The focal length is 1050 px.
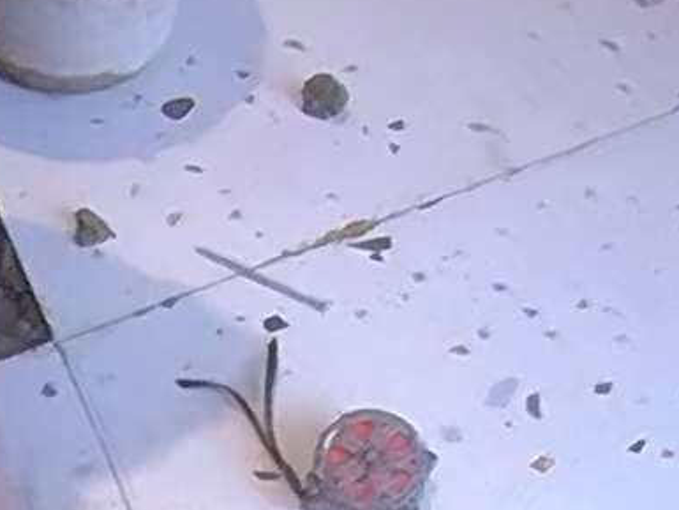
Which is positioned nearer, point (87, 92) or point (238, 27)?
point (87, 92)

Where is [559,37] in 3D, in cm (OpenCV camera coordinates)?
(17.8, -17.6, 87.1)

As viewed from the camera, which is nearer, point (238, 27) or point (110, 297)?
point (110, 297)

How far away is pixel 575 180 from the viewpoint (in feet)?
2.512

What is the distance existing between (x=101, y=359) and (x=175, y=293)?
6.7 cm

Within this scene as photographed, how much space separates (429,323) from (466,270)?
0.161 ft

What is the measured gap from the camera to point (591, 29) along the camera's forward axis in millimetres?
877

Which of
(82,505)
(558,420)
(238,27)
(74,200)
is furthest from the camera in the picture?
(238,27)

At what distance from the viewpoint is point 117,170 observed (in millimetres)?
757

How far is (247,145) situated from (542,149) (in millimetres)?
217

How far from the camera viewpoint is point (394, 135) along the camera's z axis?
2.629 ft

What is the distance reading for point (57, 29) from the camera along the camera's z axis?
714 mm

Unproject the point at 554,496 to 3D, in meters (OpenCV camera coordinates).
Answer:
(0.126, 0.142, 0.623)

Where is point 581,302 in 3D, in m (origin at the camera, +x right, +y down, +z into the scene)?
(0.159, 0.032, 0.706)

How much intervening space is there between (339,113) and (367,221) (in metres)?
0.112

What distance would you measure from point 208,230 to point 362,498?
239 millimetres

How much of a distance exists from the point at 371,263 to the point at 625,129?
0.232m

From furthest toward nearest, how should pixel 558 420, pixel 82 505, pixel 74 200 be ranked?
pixel 74 200 → pixel 558 420 → pixel 82 505

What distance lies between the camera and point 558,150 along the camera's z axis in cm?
78.7

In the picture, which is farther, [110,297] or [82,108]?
[82,108]

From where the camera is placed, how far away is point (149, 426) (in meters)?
0.635

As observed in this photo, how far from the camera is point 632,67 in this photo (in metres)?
0.846

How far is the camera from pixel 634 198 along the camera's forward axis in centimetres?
75.3
